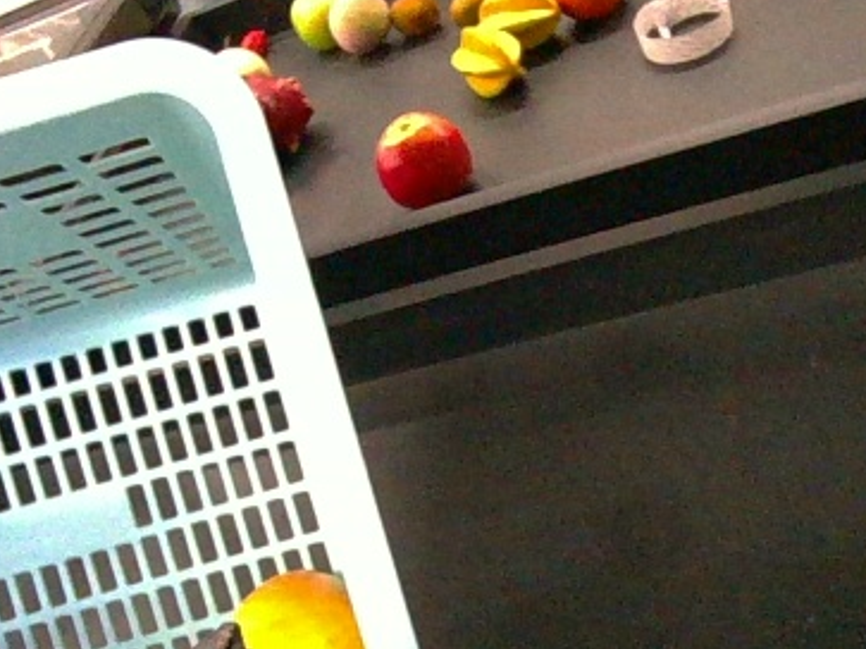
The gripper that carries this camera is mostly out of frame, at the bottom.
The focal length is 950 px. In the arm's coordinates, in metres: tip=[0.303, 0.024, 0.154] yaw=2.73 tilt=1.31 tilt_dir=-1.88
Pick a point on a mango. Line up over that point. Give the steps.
Mango: pixel (304, 645)
Going straight down, the gripper lands: below the picture
Error right in the picture ≈ -0.196 m
Error up in the picture ≈ 0.161 m
Picture right, in the arm's axes = (cos(yaw), sin(yaw)) = (cos(2.73), sin(2.73)) = (-0.916, 0.400)
Picture up, in the arm's axes = (-sin(yaw), cos(yaw)) = (-0.400, -0.916)
Move = error right * picture right + error up * picture up = -0.196 * (-0.916, 0.400) + 0.161 * (-0.400, -0.916) = (0.115, -0.226) m
Goal = tip + move = (0.303, 0.024) + (0.115, -0.226) = (0.418, -0.202) m
Distance to move = sqrt(0.115^2 + (-0.226)^2) = 0.254 m
Lined up before the move (within 0.02 m)? 0.254 >= 0.02, so no
